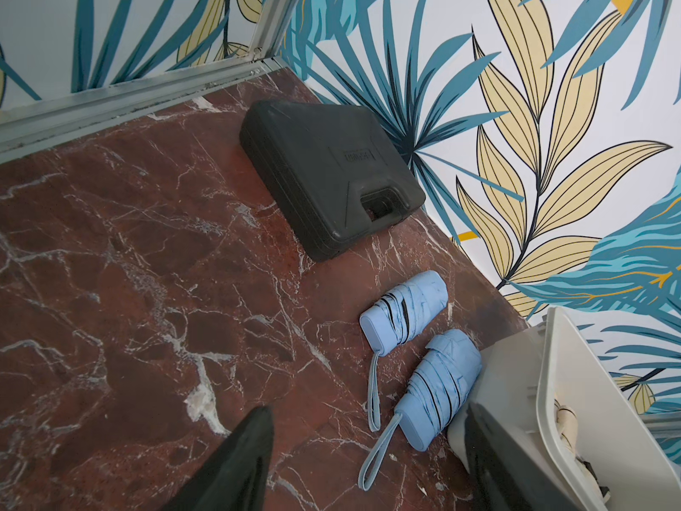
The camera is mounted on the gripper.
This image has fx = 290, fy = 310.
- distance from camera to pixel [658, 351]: 57 cm.
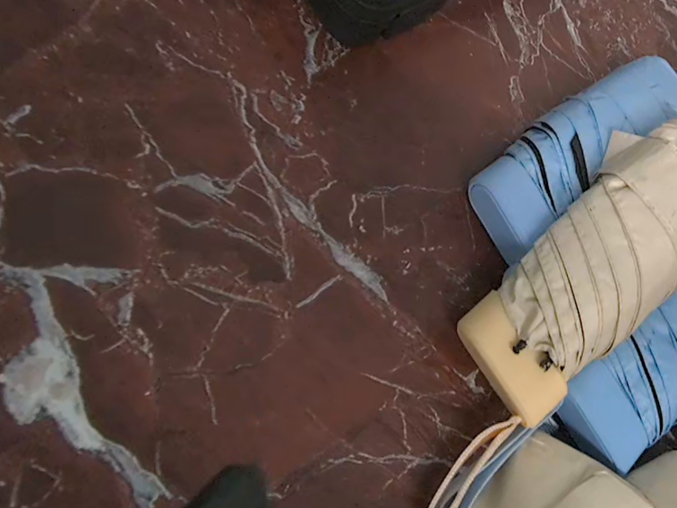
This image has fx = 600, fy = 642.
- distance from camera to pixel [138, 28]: 28 cm.
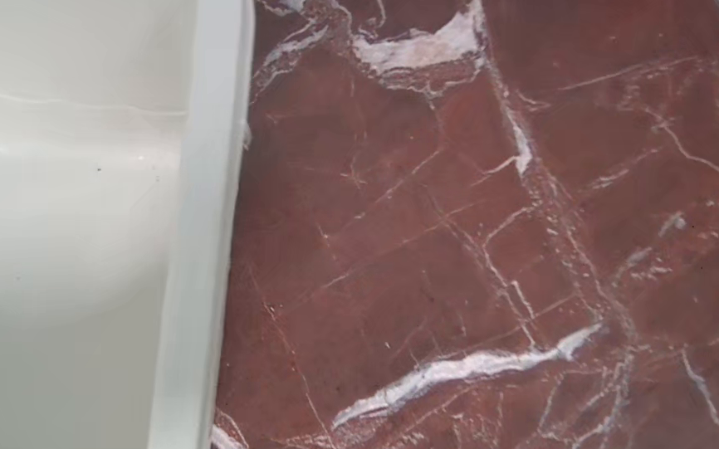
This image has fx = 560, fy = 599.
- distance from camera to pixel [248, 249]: 28 cm.
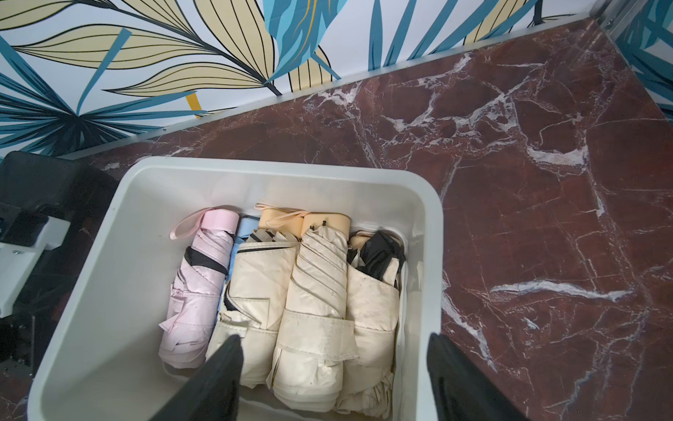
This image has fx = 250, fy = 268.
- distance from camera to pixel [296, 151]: 39 cm.
